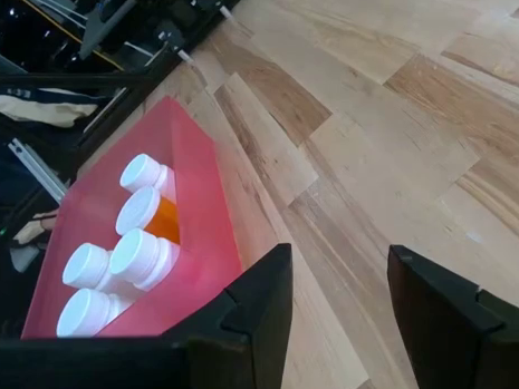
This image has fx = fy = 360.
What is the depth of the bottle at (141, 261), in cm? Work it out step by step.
Actual size: about 3.5 cm
Edge pixels: (131, 282), (154, 236)
Size in pixels = sqrt((154 - 131)^2 + (282 - 236)^2) = 51 px
Distance from the camera = focal length * actual size / size in pixels = 360 * 3.5 / 51 = 24.7 cm
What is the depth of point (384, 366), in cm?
18.8
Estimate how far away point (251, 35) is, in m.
0.535
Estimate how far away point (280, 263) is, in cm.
9.1
